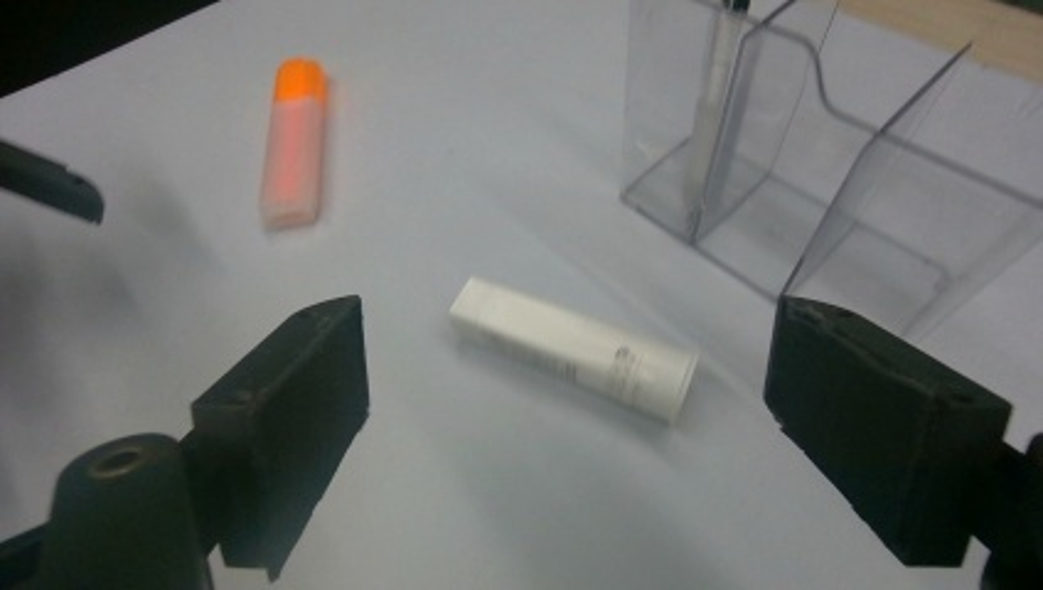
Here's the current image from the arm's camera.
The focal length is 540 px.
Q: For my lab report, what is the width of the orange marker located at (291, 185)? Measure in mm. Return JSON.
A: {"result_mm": 26}
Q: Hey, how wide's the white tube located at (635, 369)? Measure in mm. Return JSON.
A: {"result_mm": 21}
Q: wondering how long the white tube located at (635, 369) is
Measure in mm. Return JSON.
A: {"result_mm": 87}
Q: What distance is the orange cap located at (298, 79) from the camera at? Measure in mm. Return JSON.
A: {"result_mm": 294}
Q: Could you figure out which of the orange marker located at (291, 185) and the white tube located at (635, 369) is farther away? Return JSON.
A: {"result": "orange marker"}
